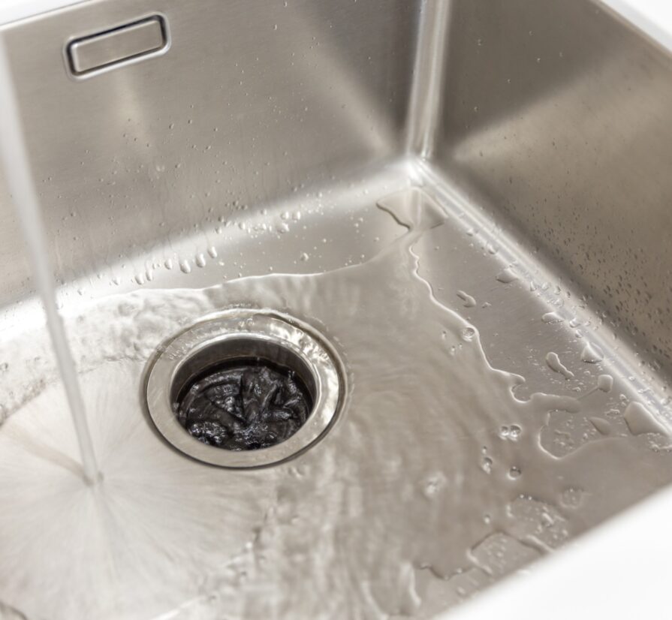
**Question:** What distance is the chrome drain ring at (247, 345) from the camera at?
**Answer:** 0.792 metres

**Question:** How far back from the lens is the spot at pixel (47, 141)?
**Answer:** 0.746 metres

**Question:** depth of the spot at pixel (479, 496)
**Answer:** 0.716 metres

**Question:** Between the spot at pixel (479, 496) and the chrome drain ring at (247, 345), what's the distance?
**Answer:** 0.167 metres

**Question:** Depth estimate for the spot at pixel (193, 345), please.
**Answer:** 0.782 metres

**Question:** Tell me how far into the scene the spot at pixel (221, 371) sits, measured from the camera.
**Answer:** 0.789 metres

